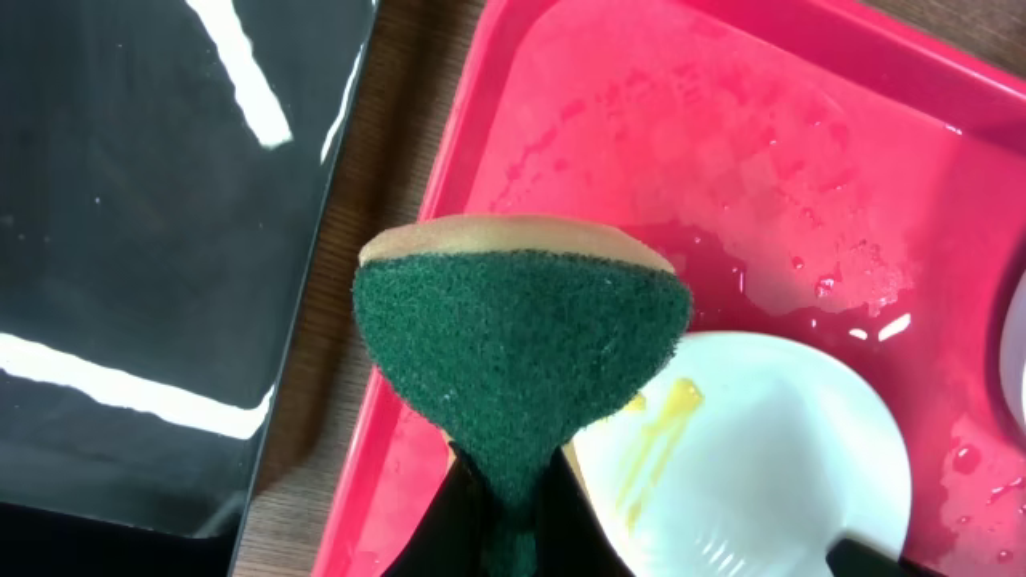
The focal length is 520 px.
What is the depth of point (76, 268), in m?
0.165
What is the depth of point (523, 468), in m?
0.079
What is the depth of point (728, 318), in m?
0.192
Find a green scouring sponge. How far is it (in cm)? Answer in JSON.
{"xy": [521, 353], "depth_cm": 7.5}
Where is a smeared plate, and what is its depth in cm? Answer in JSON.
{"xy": [754, 465], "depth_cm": 20.3}
